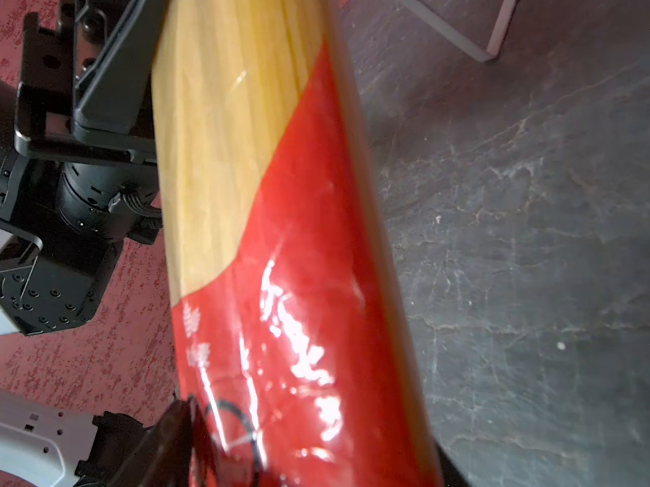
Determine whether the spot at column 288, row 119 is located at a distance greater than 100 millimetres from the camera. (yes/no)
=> No.
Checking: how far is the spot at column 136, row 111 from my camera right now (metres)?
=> It's about 0.135 metres away.
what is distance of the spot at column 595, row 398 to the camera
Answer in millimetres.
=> It's 171 millimetres away.
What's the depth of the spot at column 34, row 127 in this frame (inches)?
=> About 5.3 inches.
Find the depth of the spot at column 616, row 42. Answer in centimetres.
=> Looks like 21.1 centimetres.
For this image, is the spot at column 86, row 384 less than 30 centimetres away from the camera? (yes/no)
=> No.
